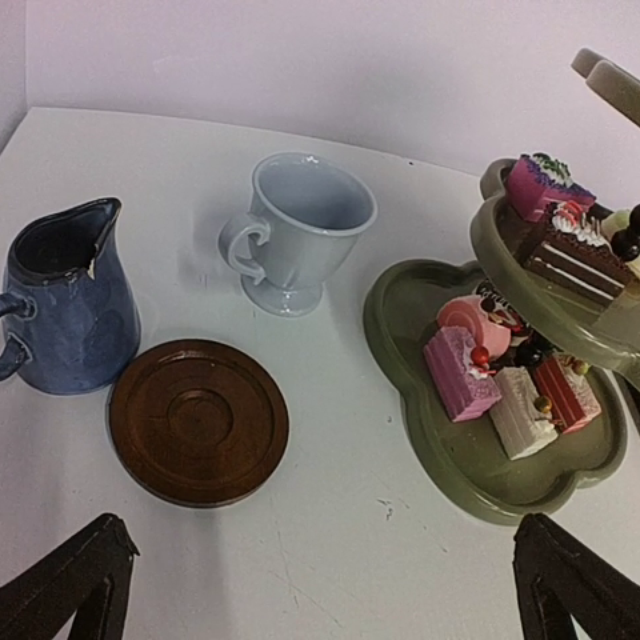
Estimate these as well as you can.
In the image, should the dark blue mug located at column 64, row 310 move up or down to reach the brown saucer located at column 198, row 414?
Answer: down
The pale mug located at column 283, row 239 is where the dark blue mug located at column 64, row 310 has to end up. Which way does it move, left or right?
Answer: right
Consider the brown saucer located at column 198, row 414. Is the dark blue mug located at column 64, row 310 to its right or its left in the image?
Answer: left
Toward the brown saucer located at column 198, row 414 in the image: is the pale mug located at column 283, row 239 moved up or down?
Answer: down
